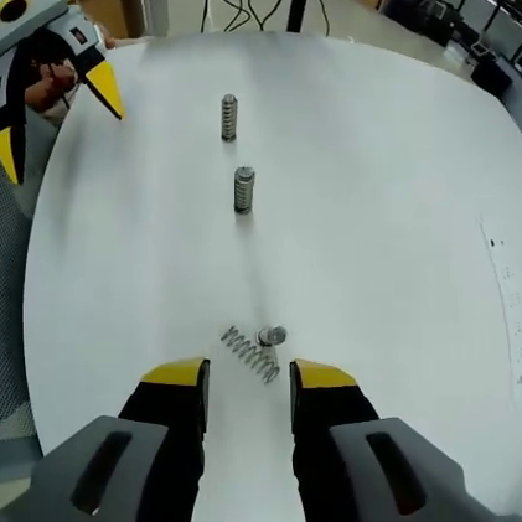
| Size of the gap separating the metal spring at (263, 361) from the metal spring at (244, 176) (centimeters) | 10 centimetres |
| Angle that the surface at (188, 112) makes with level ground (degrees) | 0 degrees |
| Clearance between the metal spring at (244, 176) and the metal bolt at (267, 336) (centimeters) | 10 centimetres |
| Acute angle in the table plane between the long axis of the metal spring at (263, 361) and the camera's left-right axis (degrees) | 45 degrees |
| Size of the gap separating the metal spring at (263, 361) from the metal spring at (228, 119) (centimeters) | 19 centimetres |
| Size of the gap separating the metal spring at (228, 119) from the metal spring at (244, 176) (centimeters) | 8 centimetres |
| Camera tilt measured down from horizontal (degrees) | 71 degrees |
